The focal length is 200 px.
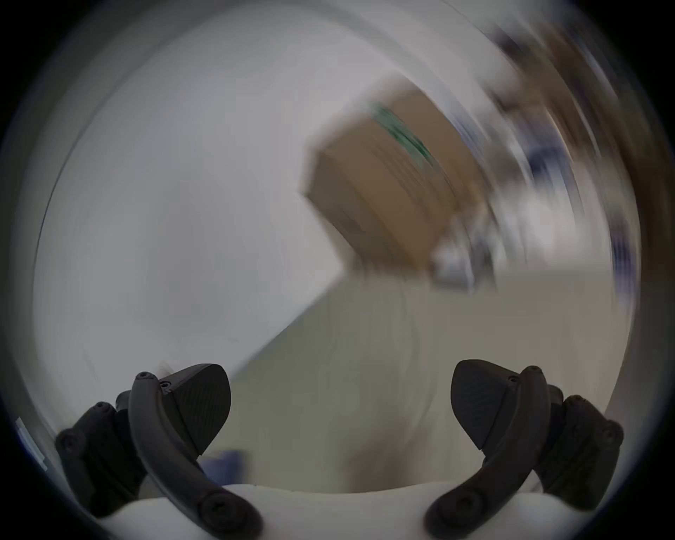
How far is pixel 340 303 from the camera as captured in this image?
92.7 cm

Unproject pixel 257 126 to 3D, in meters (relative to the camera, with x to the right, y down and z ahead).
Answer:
(-0.480, -0.862, 0.936)

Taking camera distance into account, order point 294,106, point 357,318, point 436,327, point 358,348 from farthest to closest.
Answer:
point 294,106, point 357,318, point 358,348, point 436,327

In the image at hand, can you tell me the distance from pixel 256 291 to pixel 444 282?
0.978 meters

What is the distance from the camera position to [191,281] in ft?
3.286

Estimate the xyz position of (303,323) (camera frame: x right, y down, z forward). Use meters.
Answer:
(-0.174, 0.276, 1.004)

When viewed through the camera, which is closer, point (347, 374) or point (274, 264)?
point (347, 374)

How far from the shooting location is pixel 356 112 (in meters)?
1.057

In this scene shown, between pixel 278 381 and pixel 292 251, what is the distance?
69.7 centimetres

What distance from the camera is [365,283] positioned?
0.916 meters

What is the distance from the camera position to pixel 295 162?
1036 mm

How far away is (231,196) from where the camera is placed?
3.230ft

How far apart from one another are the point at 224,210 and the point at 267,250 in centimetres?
35.0

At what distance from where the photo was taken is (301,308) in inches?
46.41

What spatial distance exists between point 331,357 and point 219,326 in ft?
2.807

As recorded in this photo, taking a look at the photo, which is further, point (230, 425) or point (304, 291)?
point (304, 291)

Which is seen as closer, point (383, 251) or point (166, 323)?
point (383, 251)

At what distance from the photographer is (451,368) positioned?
12.72 inches

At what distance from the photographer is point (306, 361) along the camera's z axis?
0.680 metres

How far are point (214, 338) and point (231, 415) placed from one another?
0.613 m

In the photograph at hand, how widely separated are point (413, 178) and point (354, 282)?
0.594 metres

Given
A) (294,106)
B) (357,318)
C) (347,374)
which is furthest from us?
(294,106)

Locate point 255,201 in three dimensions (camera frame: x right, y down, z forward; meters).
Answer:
(-0.462, -0.385, 1.024)
